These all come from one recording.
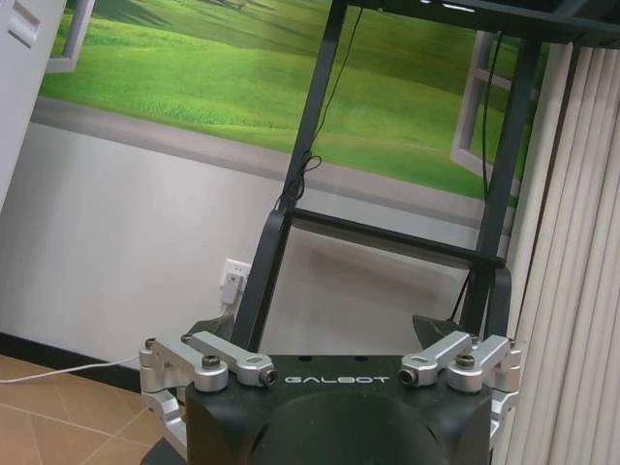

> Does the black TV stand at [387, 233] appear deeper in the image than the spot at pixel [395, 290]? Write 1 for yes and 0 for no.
0
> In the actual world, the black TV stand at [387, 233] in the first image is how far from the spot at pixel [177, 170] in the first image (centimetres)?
66.3
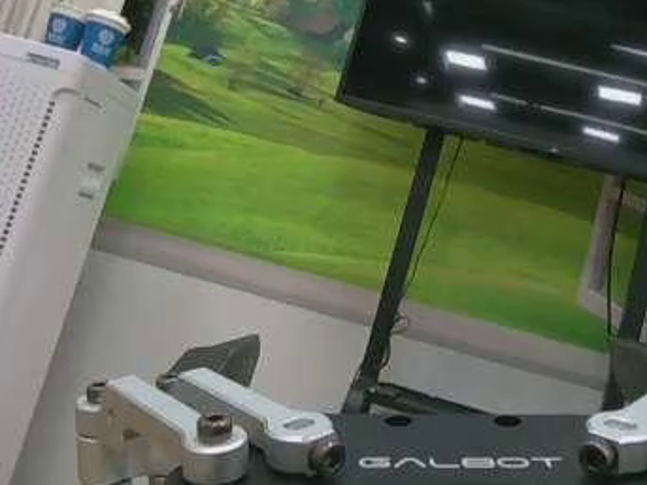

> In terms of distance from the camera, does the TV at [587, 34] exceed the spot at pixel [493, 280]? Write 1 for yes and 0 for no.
0
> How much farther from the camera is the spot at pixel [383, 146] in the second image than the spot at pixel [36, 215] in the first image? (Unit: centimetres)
66.6
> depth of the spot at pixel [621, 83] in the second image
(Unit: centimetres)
144.4
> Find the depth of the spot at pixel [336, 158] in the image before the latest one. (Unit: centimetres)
109.7
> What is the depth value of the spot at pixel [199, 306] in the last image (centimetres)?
182.3
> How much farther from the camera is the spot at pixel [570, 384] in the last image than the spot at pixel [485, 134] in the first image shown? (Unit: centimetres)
57.3
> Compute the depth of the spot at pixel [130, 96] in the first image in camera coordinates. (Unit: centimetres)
112.8
